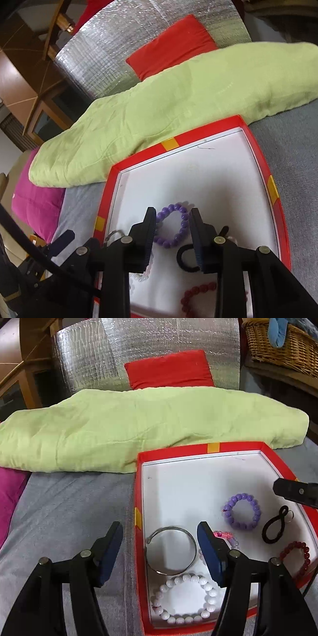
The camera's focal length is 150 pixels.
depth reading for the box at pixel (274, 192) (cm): 10.5
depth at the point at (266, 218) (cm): 11.3
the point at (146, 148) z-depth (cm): 27.1
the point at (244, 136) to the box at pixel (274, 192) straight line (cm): 11.1
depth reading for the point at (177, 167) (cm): 23.5
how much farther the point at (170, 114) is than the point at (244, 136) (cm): 6.9
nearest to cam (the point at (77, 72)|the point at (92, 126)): point at (92, 126)
